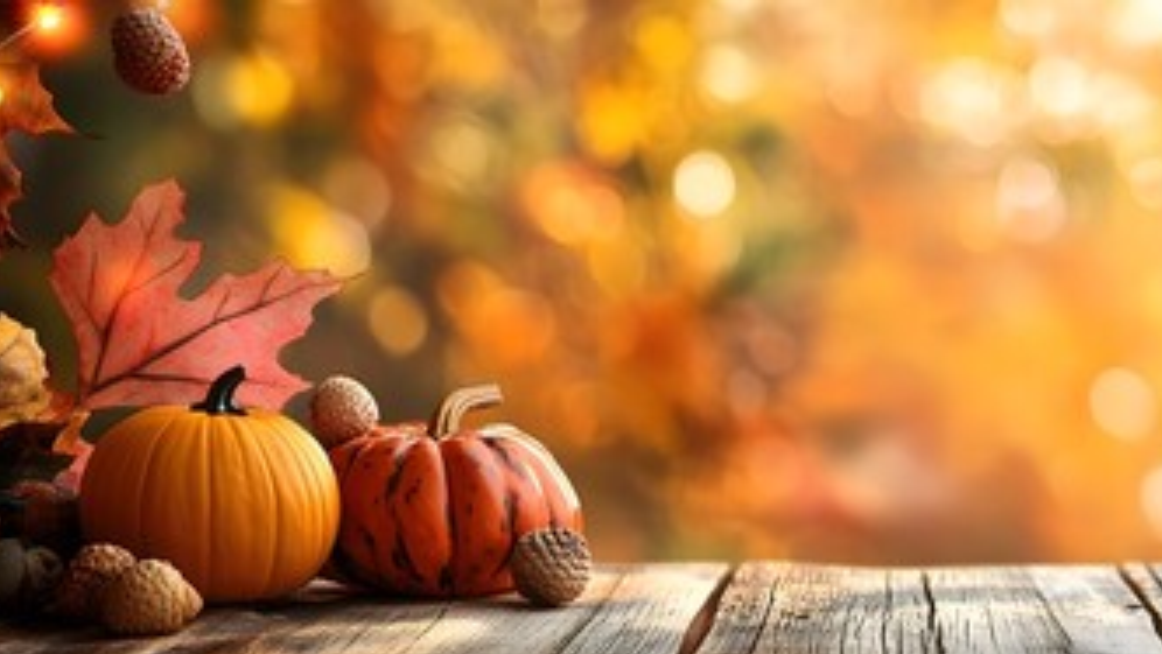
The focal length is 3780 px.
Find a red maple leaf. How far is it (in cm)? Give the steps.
Location: (173, 323)
Endpoints: (50, 278), (292, 340)
Size in pixels = sqrt((292 - 50)**2 + (340 - 278)**2) = 250 px
True size ~ 9.1 cm
Distance from the camera = focal length * true size / size in pixels = 3780 * 9.1 / 250 = 137.6 cm
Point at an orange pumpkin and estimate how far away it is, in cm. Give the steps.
Location: (215, 494)
Endpoints: (89, 459), (334, 529)
Size in pixels = sqrt((334 - 89)**2 + (529 - 459)**2) = 255 px
True size ~ 8.9 cm
Distance from the camera = focal length * true size / size in pixels = 3780 * 8.9 / 255 = 131.9 cm
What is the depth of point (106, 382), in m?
1.384
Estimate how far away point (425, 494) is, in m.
1.351
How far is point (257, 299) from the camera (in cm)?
138.9
